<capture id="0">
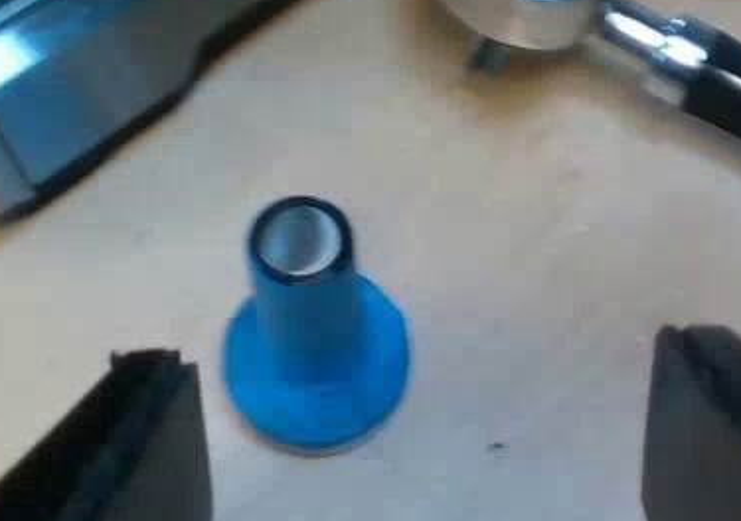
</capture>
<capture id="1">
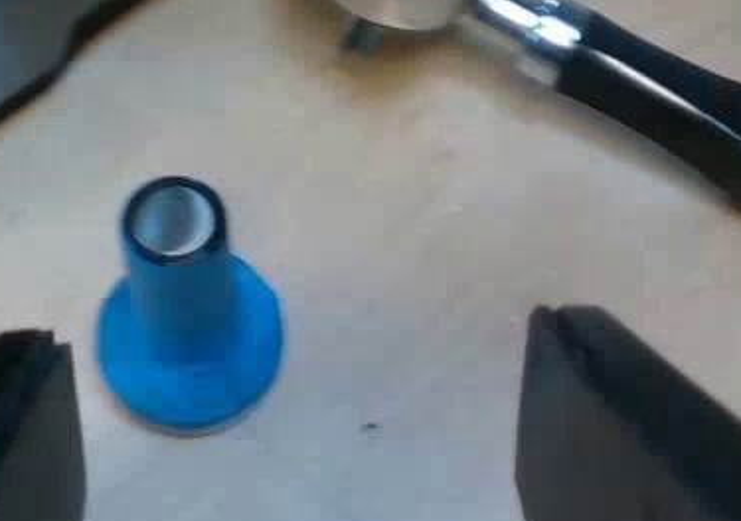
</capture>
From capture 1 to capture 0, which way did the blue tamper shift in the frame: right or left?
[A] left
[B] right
[B] right
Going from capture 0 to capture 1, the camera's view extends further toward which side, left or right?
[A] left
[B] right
[B] right
